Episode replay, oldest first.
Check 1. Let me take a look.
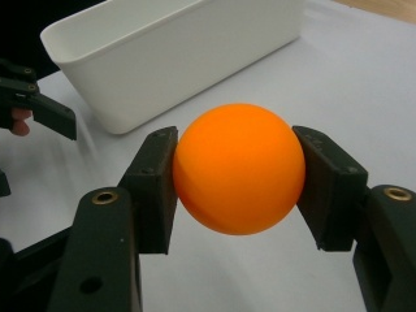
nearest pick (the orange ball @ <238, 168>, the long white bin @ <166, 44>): The orange ball.
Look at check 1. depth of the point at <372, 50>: 312 millimeters.
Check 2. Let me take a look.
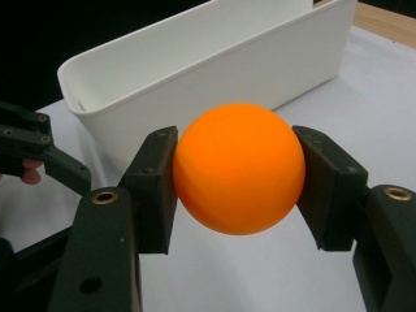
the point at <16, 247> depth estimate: 253 millimeters.
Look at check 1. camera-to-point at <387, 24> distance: 341 millimeters.
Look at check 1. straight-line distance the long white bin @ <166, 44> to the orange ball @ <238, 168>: 212 millimeters.
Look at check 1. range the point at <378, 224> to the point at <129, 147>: 253 millimeters.
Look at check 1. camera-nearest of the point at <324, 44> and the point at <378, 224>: The point at <378, 224>.
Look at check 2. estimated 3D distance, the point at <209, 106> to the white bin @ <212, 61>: 41 millimeters.
